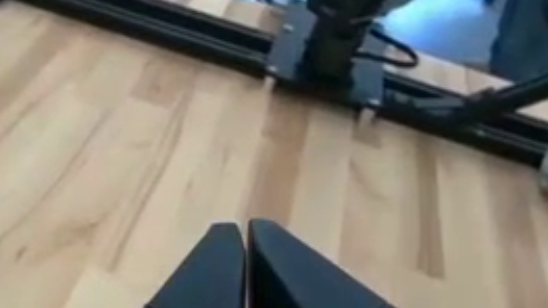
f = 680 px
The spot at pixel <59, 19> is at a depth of 28.0 inches.
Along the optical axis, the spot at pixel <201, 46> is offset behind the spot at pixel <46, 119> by 6.0 inches.
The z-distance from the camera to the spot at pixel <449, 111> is 29.3 inches.
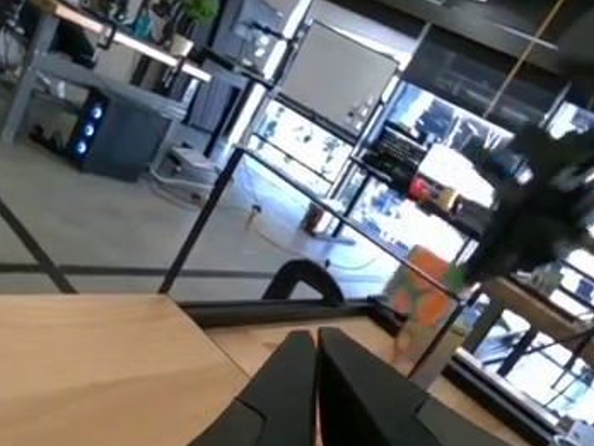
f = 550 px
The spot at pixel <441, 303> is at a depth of 25.0 inches.
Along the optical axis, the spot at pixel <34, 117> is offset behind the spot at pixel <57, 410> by 130.5 inches.
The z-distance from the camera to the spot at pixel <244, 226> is 167.5 inches.
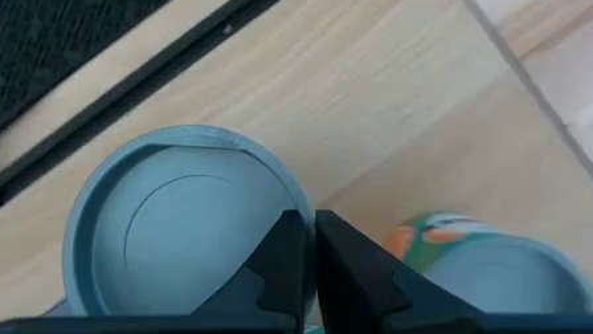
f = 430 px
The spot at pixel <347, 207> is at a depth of 7.9 inches.
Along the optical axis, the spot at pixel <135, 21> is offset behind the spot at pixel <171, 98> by 12.0 inches.
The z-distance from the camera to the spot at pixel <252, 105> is 7.8 inches.
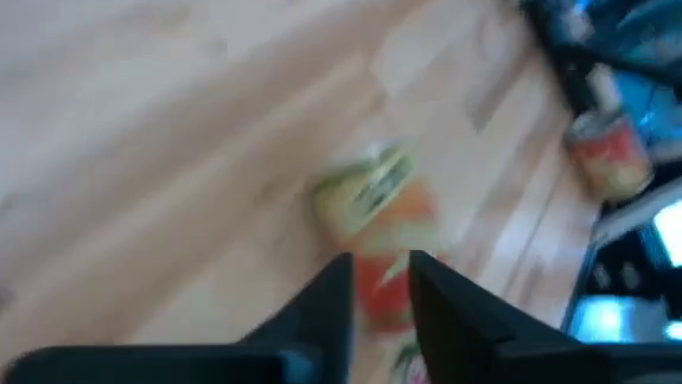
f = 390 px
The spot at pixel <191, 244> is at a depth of 8.1 inches.
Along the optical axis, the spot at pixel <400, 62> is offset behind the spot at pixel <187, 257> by 5.1 inches.
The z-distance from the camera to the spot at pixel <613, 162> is 18.7 inches.
